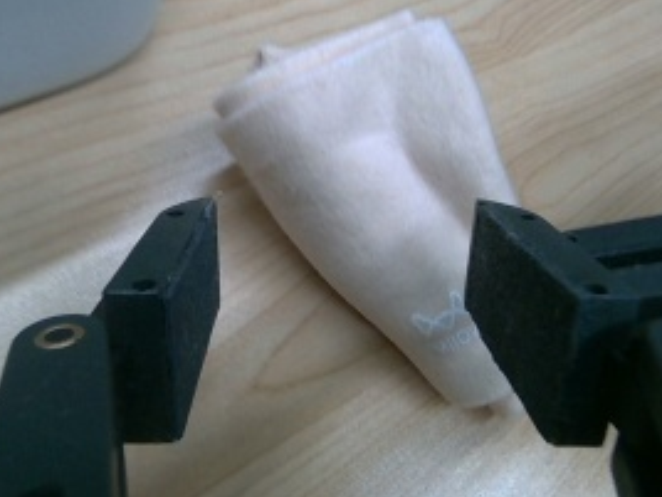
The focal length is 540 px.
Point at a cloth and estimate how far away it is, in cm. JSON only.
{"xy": [354, 129], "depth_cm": 11.4}
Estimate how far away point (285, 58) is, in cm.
11.3
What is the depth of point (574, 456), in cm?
12.6
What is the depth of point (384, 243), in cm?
11.4
